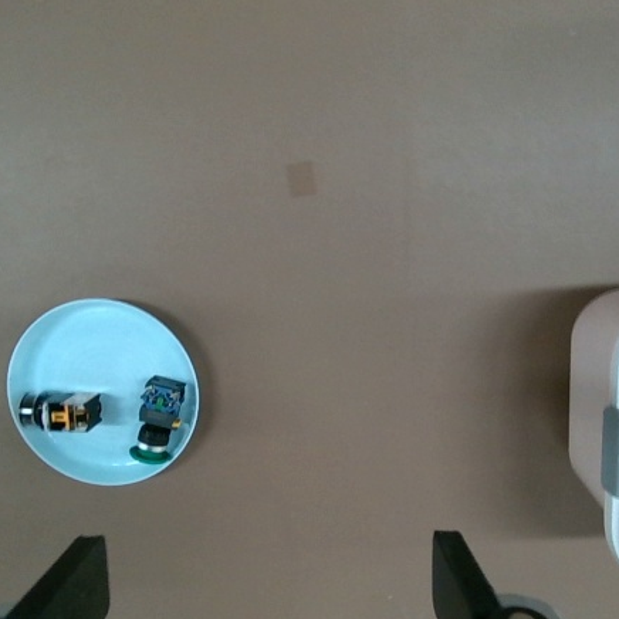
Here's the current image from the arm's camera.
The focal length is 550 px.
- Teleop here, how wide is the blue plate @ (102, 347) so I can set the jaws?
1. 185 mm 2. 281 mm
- 1.
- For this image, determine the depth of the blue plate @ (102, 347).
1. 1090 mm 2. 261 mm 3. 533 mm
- 3.
